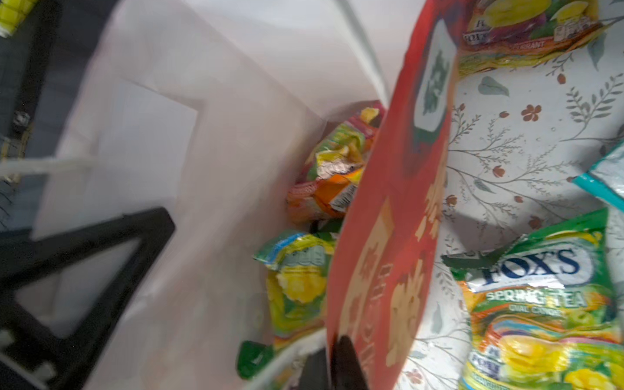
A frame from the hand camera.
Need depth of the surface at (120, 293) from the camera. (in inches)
around 5.3 inches
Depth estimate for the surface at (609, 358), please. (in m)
around 0.214 metres
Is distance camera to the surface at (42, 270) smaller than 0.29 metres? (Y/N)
Y
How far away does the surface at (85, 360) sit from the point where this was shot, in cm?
around 12.7 centimetres
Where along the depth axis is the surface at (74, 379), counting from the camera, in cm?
around 12.3 centimetres
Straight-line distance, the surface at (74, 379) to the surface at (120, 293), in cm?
around 3.1 centimetres
